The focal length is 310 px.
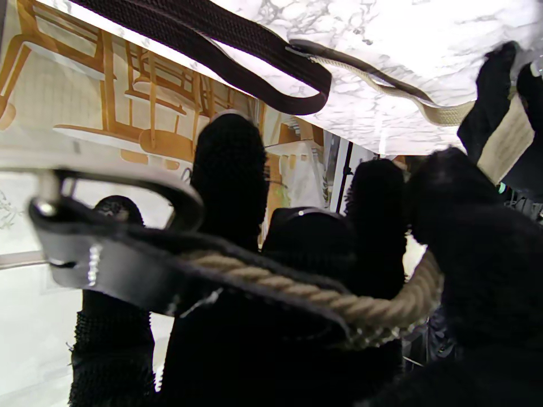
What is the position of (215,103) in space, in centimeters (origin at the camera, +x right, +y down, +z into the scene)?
(-14.8, -26.4, 82.1)

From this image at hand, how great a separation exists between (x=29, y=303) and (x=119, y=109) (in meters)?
0.372

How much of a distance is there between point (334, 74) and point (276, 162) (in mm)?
697

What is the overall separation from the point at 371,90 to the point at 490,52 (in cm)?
17.5

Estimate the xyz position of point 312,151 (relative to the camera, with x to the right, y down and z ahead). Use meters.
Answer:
(0.181, -0.231, 1.376)

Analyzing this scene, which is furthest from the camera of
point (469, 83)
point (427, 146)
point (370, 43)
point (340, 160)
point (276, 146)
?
point (340, 160)

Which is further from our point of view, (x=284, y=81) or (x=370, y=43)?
(x=284, y=81)

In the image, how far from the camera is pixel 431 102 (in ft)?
1.632

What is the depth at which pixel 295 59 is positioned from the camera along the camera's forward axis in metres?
0.392

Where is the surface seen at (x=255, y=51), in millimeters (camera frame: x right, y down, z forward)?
(-19, -174, 355)

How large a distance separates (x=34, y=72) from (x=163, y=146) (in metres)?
0.255

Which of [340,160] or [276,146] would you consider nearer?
[276,146]

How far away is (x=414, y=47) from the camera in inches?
13.77

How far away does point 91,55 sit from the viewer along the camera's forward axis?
552 millimetres

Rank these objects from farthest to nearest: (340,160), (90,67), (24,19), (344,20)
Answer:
(340,160), (90,67), (24,19), (344,20)

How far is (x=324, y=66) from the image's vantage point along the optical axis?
0.434m

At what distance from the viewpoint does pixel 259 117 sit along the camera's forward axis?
1.030 metres

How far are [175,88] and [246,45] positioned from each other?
41.1cm

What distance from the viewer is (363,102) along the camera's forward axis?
0.547m

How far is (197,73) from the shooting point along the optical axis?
2.509 ft

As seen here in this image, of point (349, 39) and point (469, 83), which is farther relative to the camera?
point (469, 83)

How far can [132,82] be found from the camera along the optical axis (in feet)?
2.023

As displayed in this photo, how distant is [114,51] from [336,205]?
1134 millimetres
